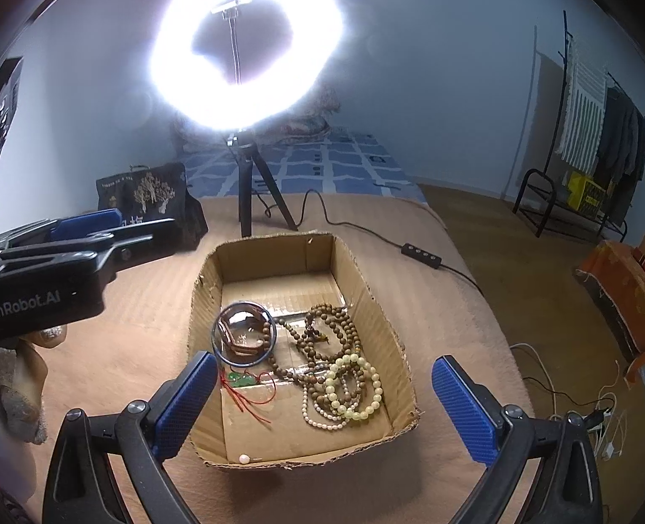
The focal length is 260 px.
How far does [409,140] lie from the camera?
1484mm

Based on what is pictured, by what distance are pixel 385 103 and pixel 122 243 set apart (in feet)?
5.366

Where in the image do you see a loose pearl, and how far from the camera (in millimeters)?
[244,458], 167 millimeters

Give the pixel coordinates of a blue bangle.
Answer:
(243,334)

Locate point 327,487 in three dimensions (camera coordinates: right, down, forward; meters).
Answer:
(0.005, 0.191, 0.159)

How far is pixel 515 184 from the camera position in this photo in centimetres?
157.6

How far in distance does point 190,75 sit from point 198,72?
1.4 centimetres

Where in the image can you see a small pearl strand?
(320, 418)

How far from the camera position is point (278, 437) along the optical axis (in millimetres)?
189

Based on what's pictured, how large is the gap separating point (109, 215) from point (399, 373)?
0.868 feet

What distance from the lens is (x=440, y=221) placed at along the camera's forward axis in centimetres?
54.9

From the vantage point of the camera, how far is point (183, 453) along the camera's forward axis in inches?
6.59

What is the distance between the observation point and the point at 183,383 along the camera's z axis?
0.256 ft

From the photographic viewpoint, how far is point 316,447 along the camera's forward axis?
0.603 feet

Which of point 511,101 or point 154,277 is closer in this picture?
point 154,277

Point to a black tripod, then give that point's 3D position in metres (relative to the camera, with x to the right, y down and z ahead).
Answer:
(246, 185), at (-0.117, -0.119, 0.376)

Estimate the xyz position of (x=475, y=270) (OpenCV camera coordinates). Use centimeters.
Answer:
(63.8, 2.8, 95.0)

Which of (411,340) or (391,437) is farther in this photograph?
(411,340)

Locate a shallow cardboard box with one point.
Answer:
(374, 304)

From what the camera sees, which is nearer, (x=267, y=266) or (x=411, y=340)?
(x=411, y=340)

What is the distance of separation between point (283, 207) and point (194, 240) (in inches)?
6.66

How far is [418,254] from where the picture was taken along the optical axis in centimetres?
40.9
